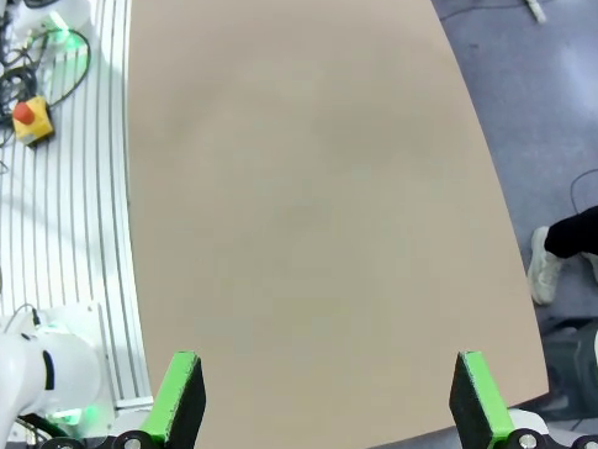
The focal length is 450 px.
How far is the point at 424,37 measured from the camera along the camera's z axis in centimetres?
78.4

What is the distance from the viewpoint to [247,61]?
29.35 inches

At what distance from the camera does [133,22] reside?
0.766m

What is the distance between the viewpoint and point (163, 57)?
2.437 feet

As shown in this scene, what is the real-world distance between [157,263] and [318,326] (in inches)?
10.02

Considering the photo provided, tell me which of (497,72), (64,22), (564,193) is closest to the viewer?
(64,22)

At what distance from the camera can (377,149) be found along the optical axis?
707 millimetres

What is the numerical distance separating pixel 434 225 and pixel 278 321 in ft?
0.930

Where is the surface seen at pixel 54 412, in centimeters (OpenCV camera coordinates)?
(-40.1, 29.9, 60.3)

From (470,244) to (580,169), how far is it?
1.496 meters

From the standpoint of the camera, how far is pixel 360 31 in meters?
0.778

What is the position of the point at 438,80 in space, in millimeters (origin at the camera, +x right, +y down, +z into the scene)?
(251, -264, 757)

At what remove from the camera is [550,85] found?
186.8cm

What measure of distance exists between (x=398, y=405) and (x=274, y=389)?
7.12 inches

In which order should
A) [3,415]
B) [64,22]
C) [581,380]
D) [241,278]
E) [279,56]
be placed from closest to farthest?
1. [3,415]
2. [241,278]
3. [279,56]
4. [64,22]
5. [581,380]

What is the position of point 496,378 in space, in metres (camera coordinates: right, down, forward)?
(0.303, 0.234, 0.610)

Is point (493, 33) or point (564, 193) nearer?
point (564, 193)

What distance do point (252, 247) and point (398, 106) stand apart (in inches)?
13.61

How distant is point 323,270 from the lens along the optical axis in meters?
0.645

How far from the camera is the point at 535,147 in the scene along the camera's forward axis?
175.6 centimetres

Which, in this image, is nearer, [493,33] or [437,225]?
[437,225]

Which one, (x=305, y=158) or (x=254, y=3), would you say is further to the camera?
(x=254, y=3)

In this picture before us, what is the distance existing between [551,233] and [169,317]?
1407 millimetres
